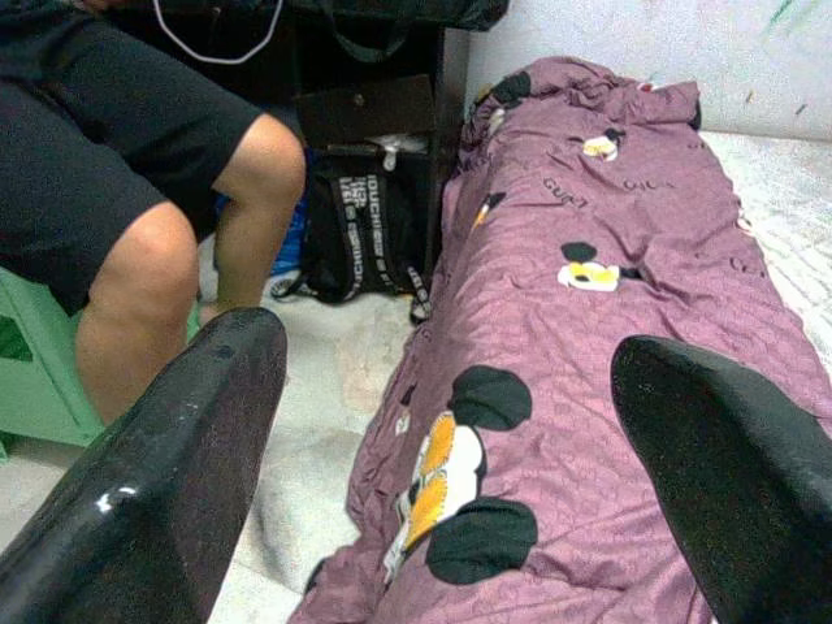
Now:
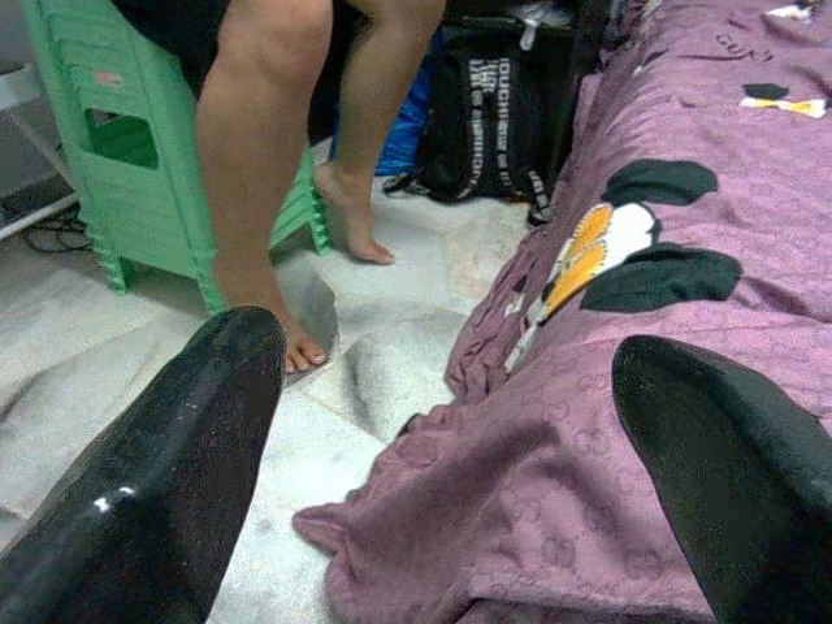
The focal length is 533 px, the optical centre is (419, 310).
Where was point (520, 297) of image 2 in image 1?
[407, 414]
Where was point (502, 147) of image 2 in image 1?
[379, 253]
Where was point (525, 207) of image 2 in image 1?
[408, 299]
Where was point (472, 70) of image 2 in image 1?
[343, 188]
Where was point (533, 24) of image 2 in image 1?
[393, 150]
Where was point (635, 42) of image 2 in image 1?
[484, 160]
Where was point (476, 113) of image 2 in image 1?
[351, 226]
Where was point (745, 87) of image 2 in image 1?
[563, 249]
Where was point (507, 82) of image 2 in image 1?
[377, 197]
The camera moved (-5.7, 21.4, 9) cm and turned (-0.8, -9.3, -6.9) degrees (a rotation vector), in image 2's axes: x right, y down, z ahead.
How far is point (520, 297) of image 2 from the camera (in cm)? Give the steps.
Same point in image 1: (407, 414)
Lens distortion: small
Without the rotation = (407, 414) rotated by (0.8, 9.3, 6.9) degrees = (482, 410)
Disparity in y = 410 - 297 = 113 px
Pixels from centre = 410 - 310 = 100 px
Depth = (focal length × move down - pixels from centre × move ahead) / disparity = (533 × 21.4 - 100 × 9) / 113 = (11406.2 - 900) / 113 = 10506.2 / 113 = 93.0 cm
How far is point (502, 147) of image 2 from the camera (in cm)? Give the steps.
Same point in image 1: (379, 253)
Lens distortion: small
Without the rotation = (379, 253) rotated by (0.8, 9.3, 6.9) degrees = (473, 246)
Disparity in y = 246 - 147 = 99 px
Pixels from centre = 246 - 310 = -64 px
Depth = (focal length × move down - pixels from centre × move ahead) / disparity = (533 × 21.4 - (-64) × 9) / 99 = (11406.2 - (-576)) / 99 = 11982.2 / 99 = 121.0 cm
